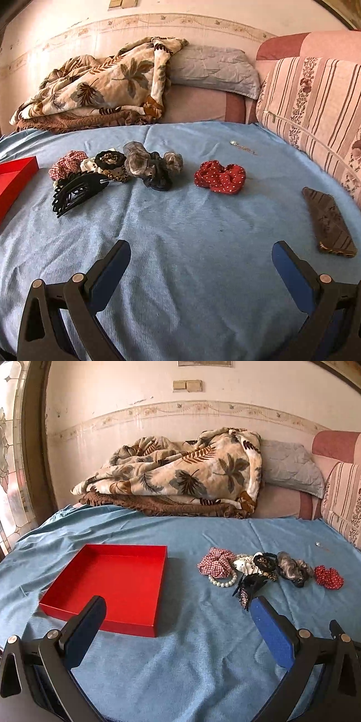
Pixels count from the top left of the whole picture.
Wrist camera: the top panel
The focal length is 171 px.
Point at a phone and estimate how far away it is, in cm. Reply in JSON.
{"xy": [328, 222], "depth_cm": 21.9}
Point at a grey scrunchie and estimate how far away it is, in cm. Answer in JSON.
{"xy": [152, 163], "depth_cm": 24.3}
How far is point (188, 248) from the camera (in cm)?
18.1
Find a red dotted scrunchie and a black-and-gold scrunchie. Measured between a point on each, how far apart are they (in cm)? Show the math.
Red dotted scrunchie: pixel (221, 177), depth ≈ 24.6 cm
Black-and-gold scrunchie: pixel (110, 159), depth ≈ 25.8 cm
Offset in the image plane ≈ 18.8 cm
Depth offset = 25.8 - 24.6 = 1.2 cm
Distance = sqrt(offset in the image plane^2 + depth offset^2) = sqrt(18.8^2 + 1.2^2) = 18.8 cm
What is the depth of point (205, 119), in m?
0.645
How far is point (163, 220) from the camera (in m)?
0.212
